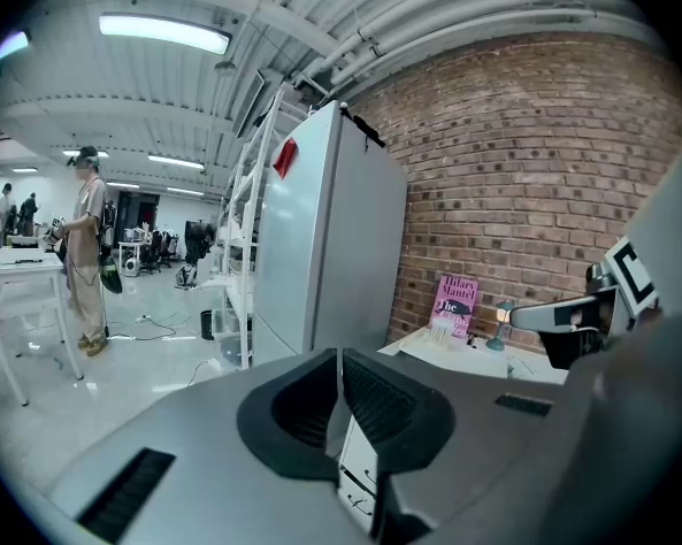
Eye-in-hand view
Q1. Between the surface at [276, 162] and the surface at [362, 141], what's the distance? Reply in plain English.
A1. The surface at [362, 141] lies at a distance from the surface at [276, 162] of about 0.347m.

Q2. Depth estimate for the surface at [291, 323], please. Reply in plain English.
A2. The surface at [291, 323] is at a depth of 0.539m.

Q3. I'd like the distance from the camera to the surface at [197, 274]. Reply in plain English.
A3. The range from the camera to the surface at [197, 274] is 2.875m.

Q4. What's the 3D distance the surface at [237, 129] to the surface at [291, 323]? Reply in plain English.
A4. From the surface at [237, 129] to the surface at [291, 323] it is 2.736m.

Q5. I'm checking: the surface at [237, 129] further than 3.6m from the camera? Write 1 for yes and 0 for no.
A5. 0

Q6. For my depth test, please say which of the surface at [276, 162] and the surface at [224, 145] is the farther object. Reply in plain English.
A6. Of the surface at [276, 162] and the surface at [224, 145], the more remote from the camera is the surface at [224, 145].

